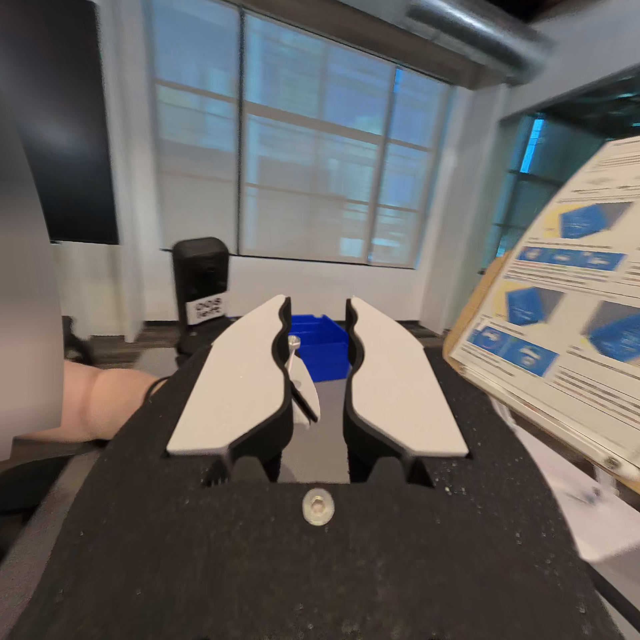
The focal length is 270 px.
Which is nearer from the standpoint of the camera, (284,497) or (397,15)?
(284,497)

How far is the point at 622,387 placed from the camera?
293 mm

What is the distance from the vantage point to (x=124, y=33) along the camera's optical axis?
203.9 cm

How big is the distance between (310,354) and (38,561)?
1.439ft

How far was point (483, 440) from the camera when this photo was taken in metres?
0.064

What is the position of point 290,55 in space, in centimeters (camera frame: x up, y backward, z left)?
(241.8, -245.4, 26.7)

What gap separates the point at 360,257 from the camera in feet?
10.892

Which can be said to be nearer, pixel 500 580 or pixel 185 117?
pixel 500 580

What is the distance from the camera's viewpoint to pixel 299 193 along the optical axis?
2859 mm

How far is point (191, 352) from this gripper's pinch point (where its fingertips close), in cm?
13.9

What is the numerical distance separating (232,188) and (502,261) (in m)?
2.745

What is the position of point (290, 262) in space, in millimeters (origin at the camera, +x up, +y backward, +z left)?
(642, -2983, 328)

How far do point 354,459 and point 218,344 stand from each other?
0.391 metres

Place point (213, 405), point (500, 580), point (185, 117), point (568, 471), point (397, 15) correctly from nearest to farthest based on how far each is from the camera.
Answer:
point (500, 580), point (213, 405), point (568, 471), point (397, 15), point (185, 117)

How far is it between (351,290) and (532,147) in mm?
3095

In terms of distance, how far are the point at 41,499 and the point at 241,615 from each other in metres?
0.614

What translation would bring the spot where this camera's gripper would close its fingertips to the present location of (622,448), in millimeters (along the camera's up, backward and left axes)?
(-142, -134, -312)

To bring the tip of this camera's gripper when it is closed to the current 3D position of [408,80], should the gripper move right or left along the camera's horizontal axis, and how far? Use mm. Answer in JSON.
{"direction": "right", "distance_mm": 941}

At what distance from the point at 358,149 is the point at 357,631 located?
3.464m

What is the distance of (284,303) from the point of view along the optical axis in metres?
0.118

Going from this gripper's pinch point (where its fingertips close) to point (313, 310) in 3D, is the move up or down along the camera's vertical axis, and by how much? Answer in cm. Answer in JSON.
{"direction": "up", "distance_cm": 10.9}

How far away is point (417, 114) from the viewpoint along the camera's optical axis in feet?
9.799

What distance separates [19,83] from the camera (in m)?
1.079

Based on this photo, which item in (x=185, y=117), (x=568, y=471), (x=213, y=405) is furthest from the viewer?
(x=185, y=117)

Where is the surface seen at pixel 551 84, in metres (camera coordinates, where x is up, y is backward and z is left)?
(2.071, -2.365, -2.042)

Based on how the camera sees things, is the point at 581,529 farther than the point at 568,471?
No

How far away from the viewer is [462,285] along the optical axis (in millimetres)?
3460
